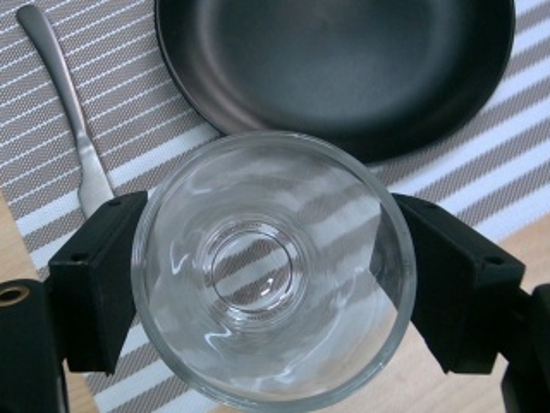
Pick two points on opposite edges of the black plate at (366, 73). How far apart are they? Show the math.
Physical size ≈ 18.2 cm
Opposite edges: (176, 80), (499, 80)
Apparent size = 499 - 176 = 323 px
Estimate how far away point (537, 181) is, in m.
0.223
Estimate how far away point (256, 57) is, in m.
0.237
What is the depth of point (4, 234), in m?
0.226
